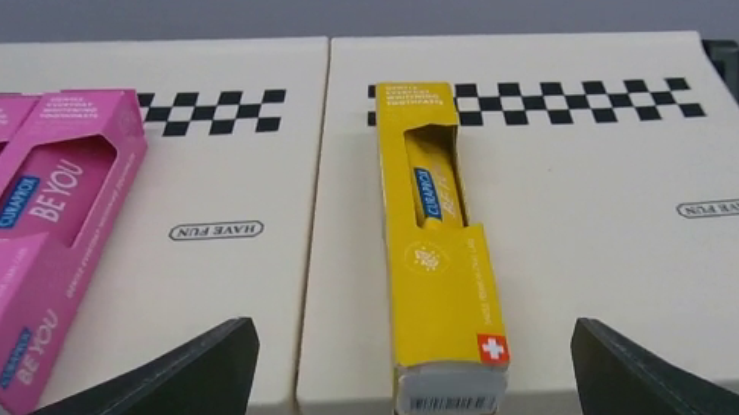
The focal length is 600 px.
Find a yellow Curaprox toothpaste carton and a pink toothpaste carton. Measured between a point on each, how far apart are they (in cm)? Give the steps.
Yellow Curaprox toothpaste carton: at (450, 350), depth: about 17.5 cm
Pink toothpaste carton: at (22, 250), depth: about 20.9 cm
Offset in the image plane: about 15.4 cm
Depth offset = 20.9 - 17.5 = 3.4 cm
Total distance = sqrt(offset in the image plane^2 + depth offset^2) = sqrt(15.4^2 + 3.4^2) = 15.8 cm
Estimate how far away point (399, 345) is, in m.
0.179
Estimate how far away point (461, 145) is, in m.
0.304
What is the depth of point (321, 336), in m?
0.226
